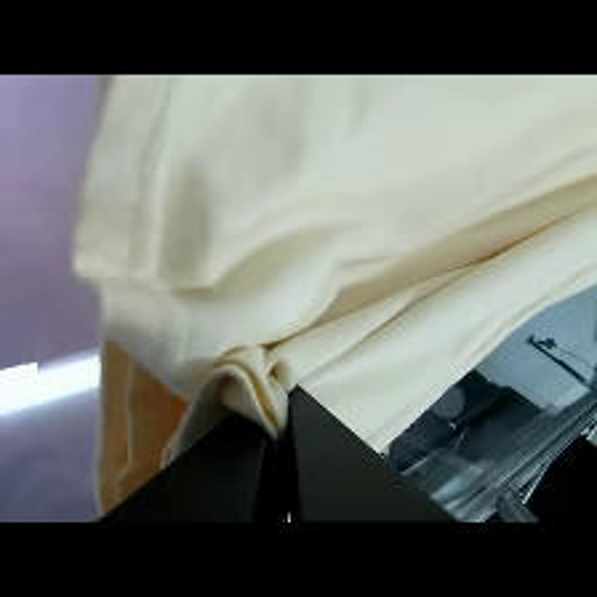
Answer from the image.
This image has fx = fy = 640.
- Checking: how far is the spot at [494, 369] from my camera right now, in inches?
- Approximately 19.6 in
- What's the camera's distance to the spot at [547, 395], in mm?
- Approximately 641 mm
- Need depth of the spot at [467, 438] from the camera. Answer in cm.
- Approximately 54.3 cm
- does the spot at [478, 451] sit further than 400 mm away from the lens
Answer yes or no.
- Yes
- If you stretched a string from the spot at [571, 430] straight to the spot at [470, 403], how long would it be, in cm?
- Approximately 35.9 cm
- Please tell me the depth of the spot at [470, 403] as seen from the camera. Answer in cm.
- Approximately 51.4 cm
